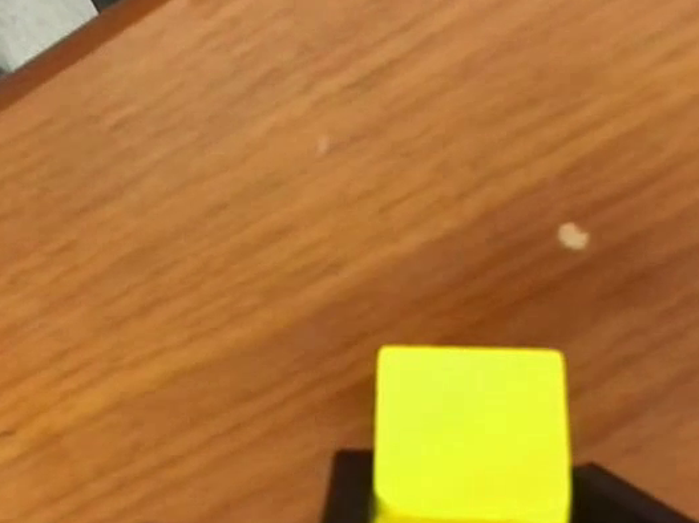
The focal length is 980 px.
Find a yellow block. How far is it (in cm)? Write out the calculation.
Position in the image: (472, 430)
Endpoints: (373, 459), (571, 466)
Apparent size = √((571 - 373)² + (466 - 459)²) = 198 px
Physical size ≈ 2.9 cm
Depth = focal length · physical size / apparent size = 980 · 2.9 / 198 = 14.4 cm
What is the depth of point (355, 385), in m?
0.186
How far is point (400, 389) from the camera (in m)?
0.154
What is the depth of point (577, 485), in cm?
15.3
